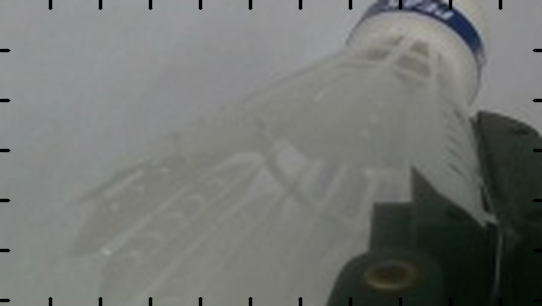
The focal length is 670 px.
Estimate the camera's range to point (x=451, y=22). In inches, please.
4.3
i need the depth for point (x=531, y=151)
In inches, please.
3.8
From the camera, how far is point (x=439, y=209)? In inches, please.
3.3
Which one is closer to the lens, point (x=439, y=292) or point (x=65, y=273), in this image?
point (x=439, y=292)
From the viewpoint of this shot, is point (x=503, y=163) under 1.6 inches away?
No
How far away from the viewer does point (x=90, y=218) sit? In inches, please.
6.1
